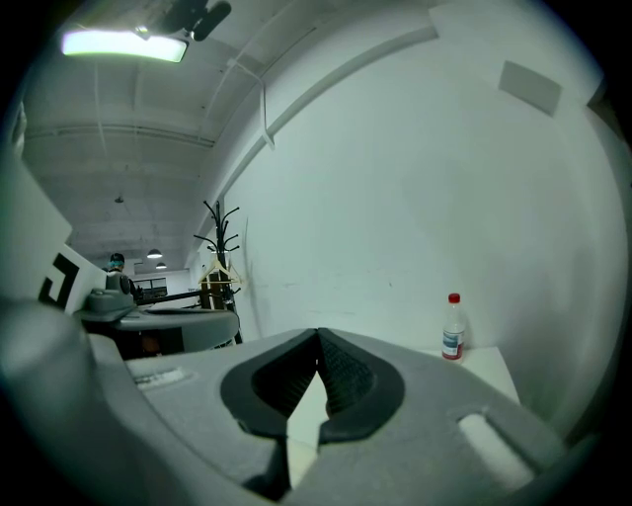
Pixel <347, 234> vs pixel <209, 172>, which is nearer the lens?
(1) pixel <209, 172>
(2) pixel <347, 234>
(2)
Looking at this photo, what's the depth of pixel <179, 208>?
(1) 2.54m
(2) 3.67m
(2)
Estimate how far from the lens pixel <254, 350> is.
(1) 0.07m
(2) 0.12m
(1)
